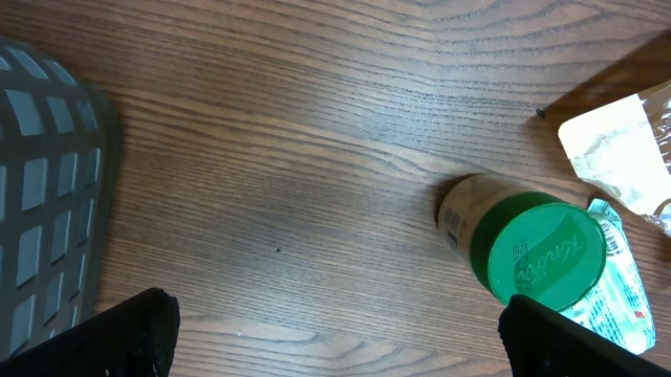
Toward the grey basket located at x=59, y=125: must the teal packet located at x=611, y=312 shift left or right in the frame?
left
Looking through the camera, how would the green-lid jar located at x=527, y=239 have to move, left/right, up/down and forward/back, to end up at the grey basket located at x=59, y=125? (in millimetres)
left: 231, up: 56, back: 21
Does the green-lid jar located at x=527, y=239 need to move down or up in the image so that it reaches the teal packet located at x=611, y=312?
down
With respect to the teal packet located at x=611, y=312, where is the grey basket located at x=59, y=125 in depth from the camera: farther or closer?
closer
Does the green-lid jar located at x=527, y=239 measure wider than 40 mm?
yes
